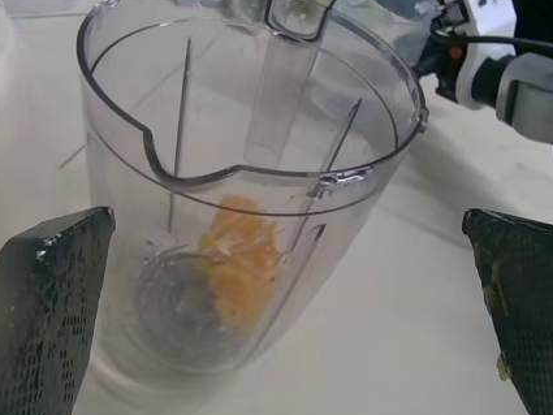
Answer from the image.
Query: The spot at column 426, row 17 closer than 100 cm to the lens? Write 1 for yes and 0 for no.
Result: 1
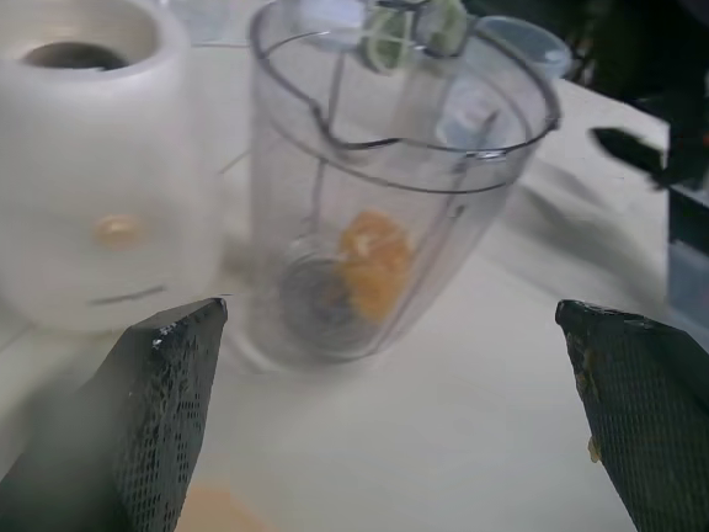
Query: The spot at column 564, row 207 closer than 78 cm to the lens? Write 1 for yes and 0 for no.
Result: 1
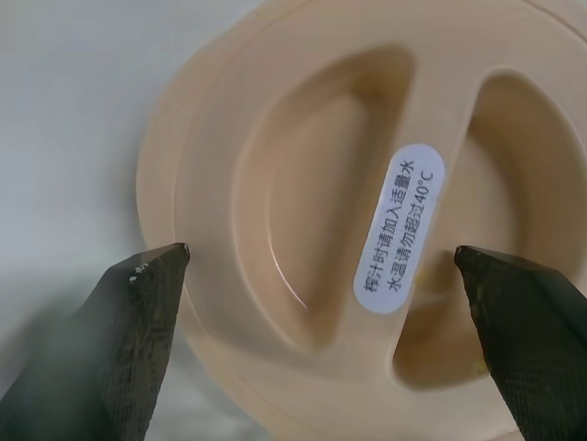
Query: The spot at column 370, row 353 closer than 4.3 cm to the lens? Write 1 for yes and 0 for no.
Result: 0
